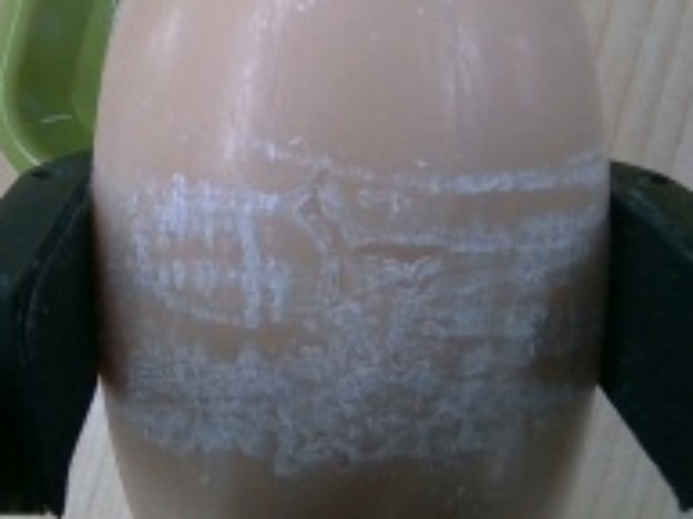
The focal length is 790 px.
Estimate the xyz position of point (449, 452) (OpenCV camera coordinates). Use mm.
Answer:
(9, 17, 74)

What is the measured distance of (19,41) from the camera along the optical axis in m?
0.131

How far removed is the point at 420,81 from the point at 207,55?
18 millimetres

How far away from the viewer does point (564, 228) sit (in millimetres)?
73

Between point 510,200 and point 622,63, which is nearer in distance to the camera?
point 510,200

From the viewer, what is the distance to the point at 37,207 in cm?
7.6

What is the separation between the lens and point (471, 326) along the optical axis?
0.232 ft

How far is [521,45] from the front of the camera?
0.069m

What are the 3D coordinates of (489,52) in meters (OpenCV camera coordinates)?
(0.012, -0.018, 0.067)

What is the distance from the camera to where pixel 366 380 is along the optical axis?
0.070 metres

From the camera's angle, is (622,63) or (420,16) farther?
(622,63)

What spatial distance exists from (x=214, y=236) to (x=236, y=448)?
2.0 centimetres

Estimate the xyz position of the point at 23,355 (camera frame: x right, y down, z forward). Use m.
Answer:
(-0.027, 0.008, 0.063)

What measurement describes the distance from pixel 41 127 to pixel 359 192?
95 mm

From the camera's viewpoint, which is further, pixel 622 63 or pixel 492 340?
pixel 622 63

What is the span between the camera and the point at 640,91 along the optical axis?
165mm

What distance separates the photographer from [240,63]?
2.53 inches

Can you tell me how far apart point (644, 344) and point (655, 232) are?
0.011 m

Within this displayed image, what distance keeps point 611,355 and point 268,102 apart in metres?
0.045

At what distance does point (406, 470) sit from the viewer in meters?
0.073
